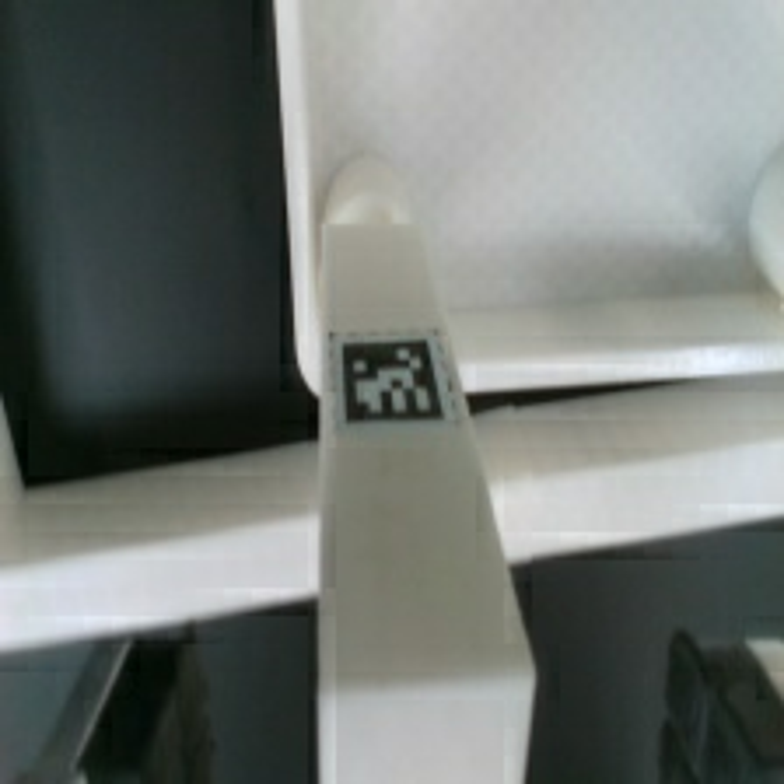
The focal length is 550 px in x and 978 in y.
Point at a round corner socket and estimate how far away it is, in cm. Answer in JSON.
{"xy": [365, 190], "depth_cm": 18.0}
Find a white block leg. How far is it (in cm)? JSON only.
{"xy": [425, 666], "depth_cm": 7.9}
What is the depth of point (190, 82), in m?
0.190
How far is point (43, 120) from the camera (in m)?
0.189
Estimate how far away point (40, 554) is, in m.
0.204
